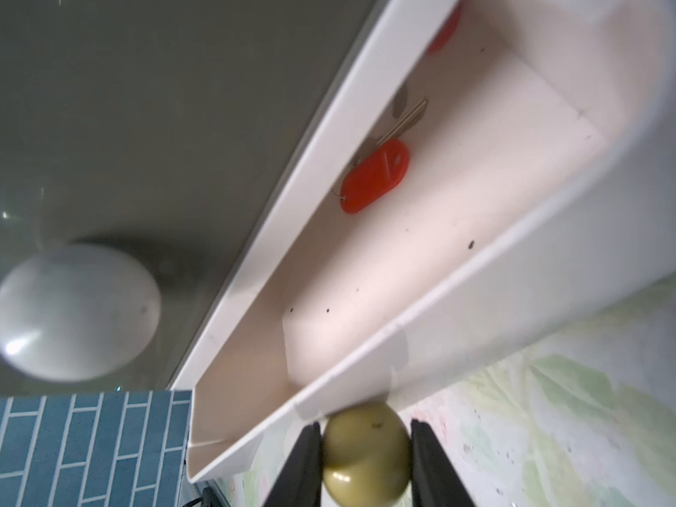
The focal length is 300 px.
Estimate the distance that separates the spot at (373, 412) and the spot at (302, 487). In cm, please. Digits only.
2.7
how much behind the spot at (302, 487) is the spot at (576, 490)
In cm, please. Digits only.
5.9
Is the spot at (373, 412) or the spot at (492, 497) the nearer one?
spot at (373, 412)
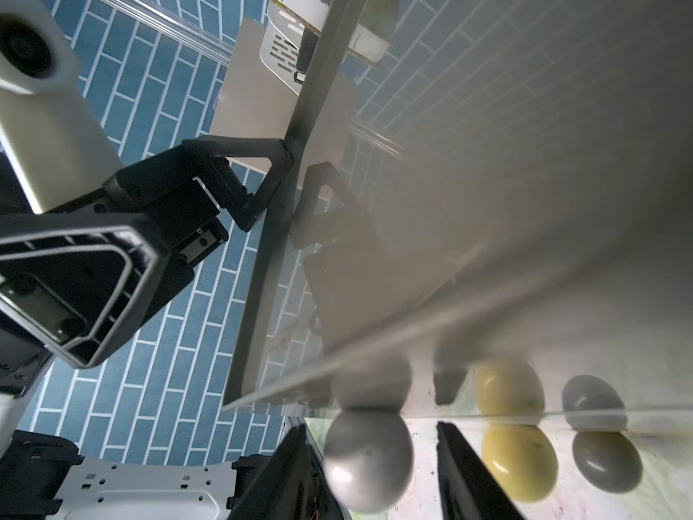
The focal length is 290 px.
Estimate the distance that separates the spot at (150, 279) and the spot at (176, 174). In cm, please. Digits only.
9.6
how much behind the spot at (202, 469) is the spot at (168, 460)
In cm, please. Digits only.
25.3
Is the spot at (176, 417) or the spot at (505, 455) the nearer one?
spot at (505, 455)
